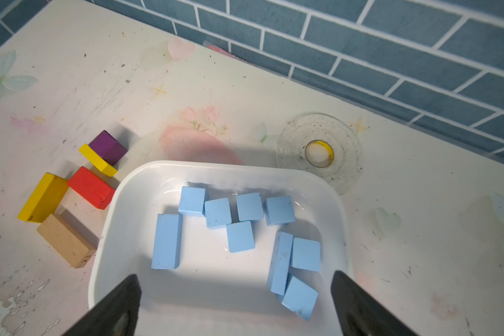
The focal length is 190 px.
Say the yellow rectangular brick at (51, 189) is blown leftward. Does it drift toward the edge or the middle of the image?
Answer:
the edge
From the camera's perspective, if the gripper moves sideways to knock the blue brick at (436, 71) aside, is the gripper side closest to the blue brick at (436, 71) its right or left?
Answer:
right
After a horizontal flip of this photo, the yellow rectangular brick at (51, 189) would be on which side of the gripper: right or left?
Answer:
right
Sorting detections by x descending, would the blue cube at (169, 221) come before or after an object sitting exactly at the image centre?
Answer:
after
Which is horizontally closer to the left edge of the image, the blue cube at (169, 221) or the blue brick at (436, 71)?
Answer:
the blue cube
